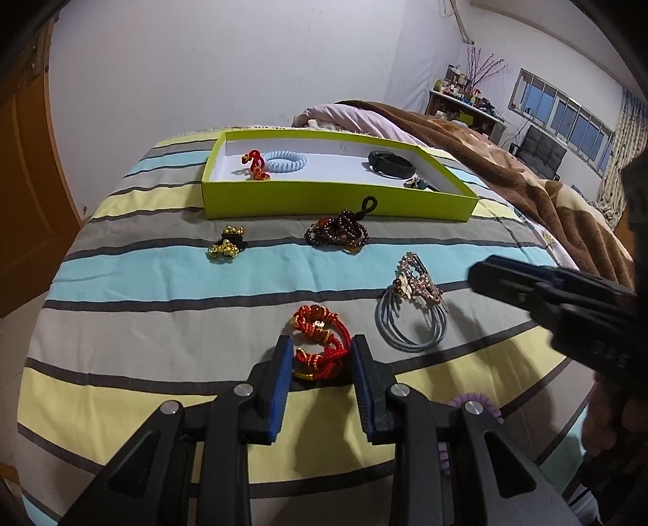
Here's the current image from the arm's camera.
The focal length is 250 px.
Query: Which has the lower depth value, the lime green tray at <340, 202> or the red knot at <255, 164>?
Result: the lime green tray
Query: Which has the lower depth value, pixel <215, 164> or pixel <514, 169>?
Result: pixel <215, 164>
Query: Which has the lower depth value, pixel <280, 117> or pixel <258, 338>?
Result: pixel <258, 338>
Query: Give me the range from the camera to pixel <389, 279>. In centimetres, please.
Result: 16.9 centimetres
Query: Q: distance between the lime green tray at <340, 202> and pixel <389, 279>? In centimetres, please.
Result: 7.6 centimetres
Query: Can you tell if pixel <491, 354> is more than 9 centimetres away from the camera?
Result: yes
